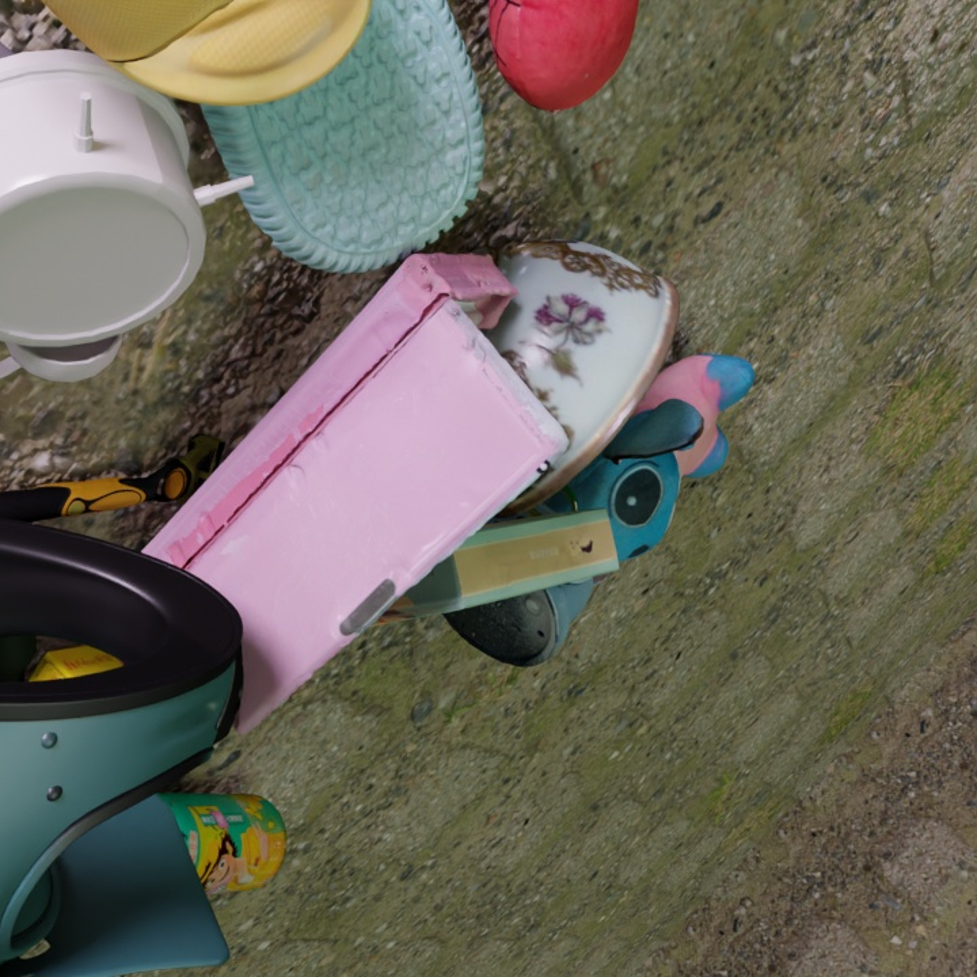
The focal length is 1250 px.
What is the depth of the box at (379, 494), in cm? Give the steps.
Edges: (485, 256), (238, 728)
Physical size ≈ 26.0 cm
Apparent size = √((485 − 238)² + (728 − 256)²) = 533 px
Distance = focal length × physical size ÷ apparent size = 1250 × 26.0 ÷ 533 = 61.0 cm
